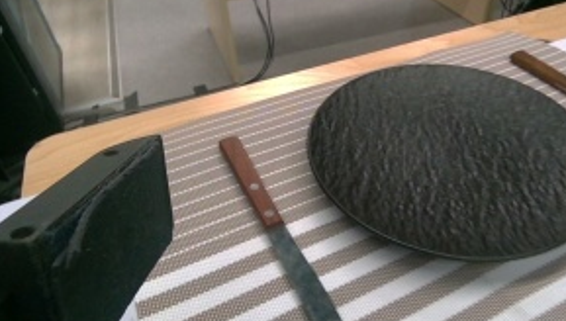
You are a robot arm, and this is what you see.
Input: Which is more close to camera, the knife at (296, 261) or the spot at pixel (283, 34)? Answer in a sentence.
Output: The knife at (296, 261) is nearer the lens.
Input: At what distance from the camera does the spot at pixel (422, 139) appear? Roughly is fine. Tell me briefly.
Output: Somewhere near 322 mm.
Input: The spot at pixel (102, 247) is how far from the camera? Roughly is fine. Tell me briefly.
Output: Close to 72 mm.
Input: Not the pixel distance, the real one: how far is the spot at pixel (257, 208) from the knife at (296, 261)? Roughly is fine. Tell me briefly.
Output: Estimated: 47 mm.
